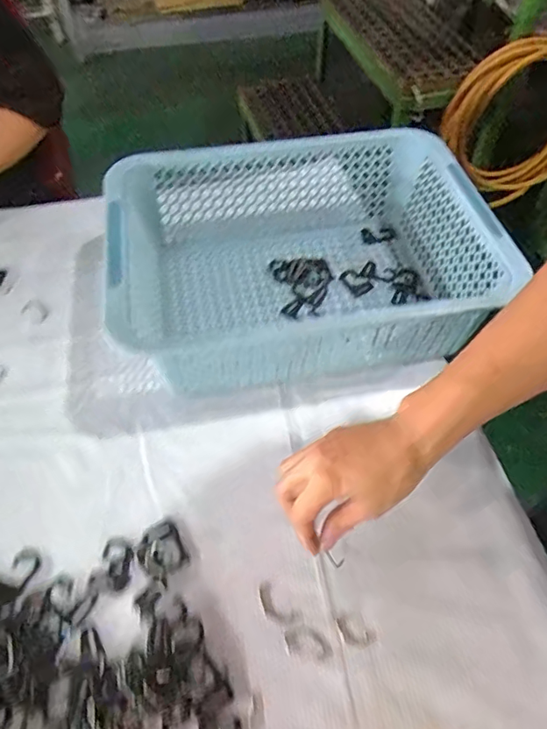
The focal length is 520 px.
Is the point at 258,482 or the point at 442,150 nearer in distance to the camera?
the point at 258,482

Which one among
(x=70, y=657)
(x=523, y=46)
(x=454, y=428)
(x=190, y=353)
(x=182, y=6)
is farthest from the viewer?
(x=182, y=6)

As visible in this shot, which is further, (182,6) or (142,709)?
(182,6)

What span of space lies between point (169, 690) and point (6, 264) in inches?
20.22

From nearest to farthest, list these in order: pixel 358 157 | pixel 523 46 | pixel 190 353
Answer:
pixel 190 353 < pixel 358 157 < pixel 523 46

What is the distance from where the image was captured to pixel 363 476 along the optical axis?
0.364m

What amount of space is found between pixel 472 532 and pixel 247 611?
206mm

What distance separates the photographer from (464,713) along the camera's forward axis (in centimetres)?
36.8

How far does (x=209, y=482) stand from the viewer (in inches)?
19.16

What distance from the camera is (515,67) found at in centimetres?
113.1

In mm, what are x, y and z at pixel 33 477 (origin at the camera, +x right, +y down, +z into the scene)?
(-226, 107, 491)

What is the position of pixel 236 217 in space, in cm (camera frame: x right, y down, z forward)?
(-4.7, -18.6, 65.9)

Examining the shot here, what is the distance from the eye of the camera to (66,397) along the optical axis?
54.2cm

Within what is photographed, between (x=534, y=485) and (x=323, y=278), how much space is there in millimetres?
333

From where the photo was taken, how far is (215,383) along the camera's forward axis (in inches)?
21.55

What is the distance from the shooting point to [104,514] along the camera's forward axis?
46.5cm

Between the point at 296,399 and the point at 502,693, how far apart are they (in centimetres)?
29.5

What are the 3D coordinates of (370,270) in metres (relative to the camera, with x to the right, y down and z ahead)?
(0.121, -0.118, 0.653)

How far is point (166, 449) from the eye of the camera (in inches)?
19.85

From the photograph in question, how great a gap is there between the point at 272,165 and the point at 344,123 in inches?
47.75

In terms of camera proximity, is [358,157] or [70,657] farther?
[358,157]

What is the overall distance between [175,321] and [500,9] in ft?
5.598

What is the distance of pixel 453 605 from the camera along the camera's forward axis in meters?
0.422
